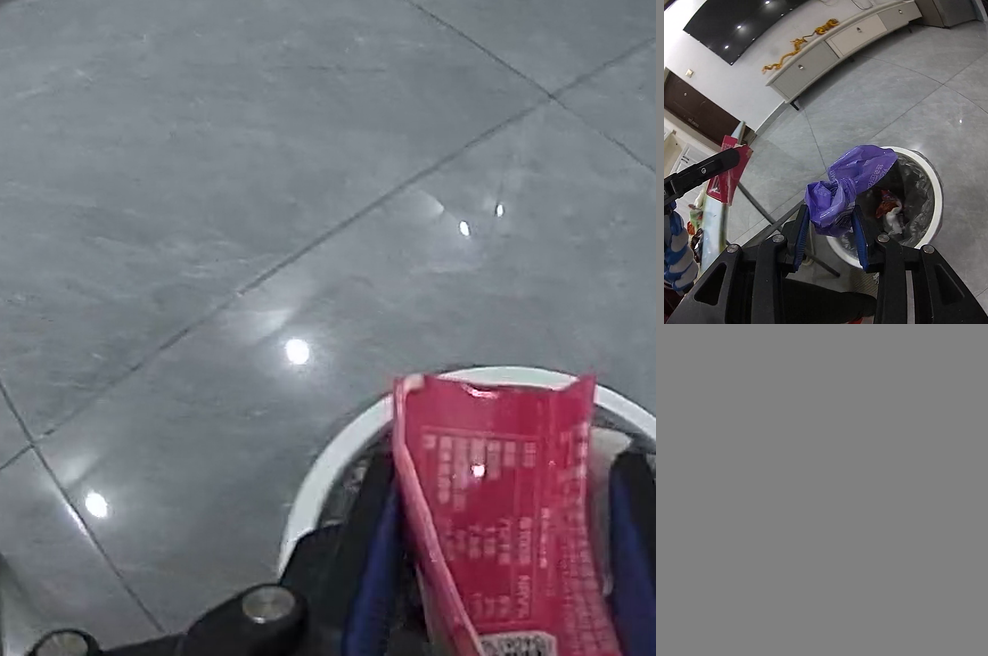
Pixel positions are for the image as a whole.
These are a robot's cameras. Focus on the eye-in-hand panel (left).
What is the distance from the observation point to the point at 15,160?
33.62 inches

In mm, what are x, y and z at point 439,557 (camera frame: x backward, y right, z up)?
(-105, 16, -36)

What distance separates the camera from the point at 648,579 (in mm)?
80

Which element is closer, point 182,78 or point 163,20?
point 182,78

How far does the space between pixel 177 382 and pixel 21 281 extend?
23.9 cm

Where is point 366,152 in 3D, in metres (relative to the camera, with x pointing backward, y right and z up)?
(-0.851, 0.043, 0.217)

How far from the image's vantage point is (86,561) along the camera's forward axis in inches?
23.34

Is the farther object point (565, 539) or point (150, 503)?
point (150, 503)

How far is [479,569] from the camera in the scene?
4.17 inches

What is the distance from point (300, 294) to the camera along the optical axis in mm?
740

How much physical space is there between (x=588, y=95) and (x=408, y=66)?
0.868 feet

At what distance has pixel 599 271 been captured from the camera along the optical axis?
0.750 m

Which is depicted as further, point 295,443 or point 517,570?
point 295,443

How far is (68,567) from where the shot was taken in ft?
1.931

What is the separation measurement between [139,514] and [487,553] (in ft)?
1.854

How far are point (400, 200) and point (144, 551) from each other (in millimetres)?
478

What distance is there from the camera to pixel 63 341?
2.338 ft
